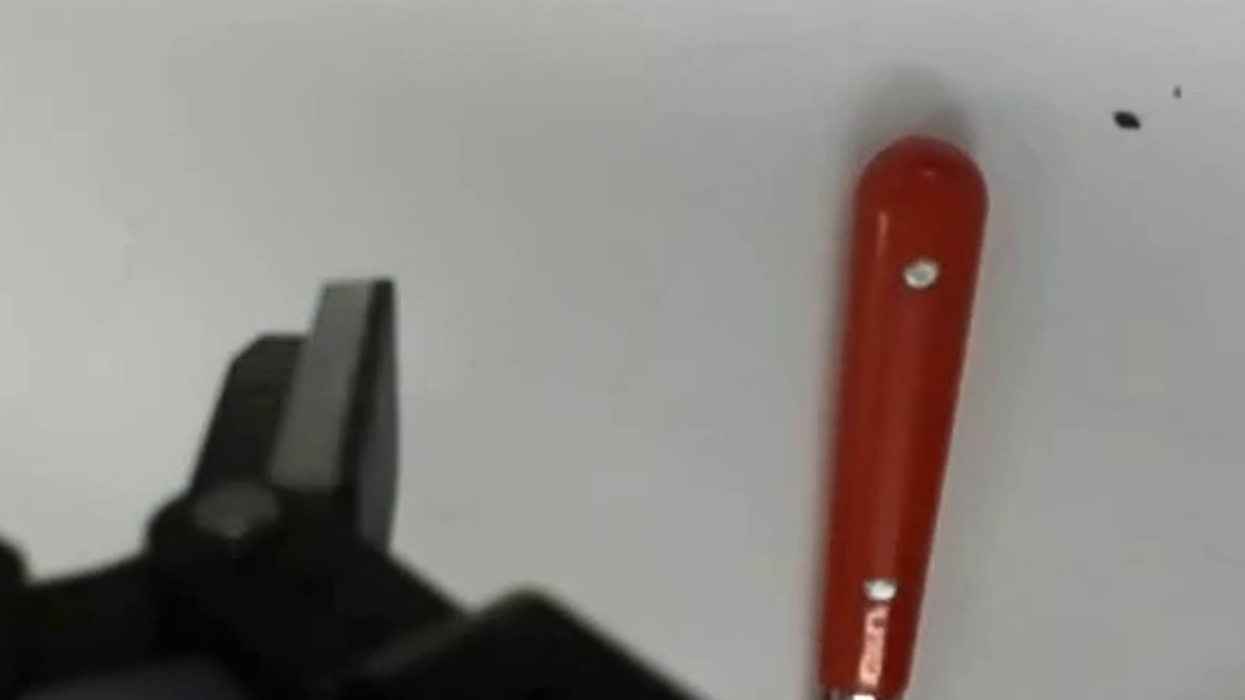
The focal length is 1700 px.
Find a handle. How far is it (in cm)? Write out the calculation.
Location: (919, 193)
Endpoints: (834, 418), (952, 432)
Apparent size = √((952 - 834)² + (432 - 418)²) = 119 px
True size ≈ 1.6 cm
Depth = focal length × true size / apparent size = 1700 × 1.6 / 119 = 22.9 cm
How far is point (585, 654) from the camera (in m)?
0.094
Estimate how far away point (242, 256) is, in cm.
24.9
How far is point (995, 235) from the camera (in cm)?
23.9
